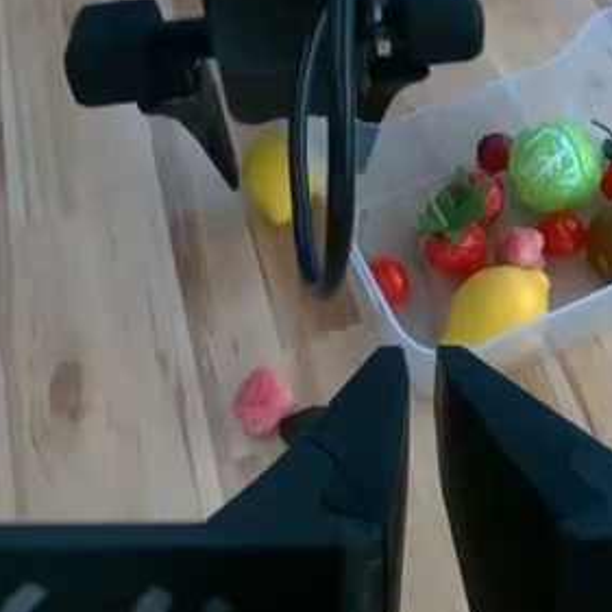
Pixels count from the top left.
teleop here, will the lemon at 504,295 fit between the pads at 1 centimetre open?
No.

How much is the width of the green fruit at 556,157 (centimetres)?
4.9 centimetres.

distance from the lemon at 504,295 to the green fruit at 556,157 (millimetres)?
83 millimetres.

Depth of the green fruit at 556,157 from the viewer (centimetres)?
36.3 centimetres.

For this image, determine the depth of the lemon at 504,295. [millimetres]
330 millimetres.

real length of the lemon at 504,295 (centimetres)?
5.4 centimetres.

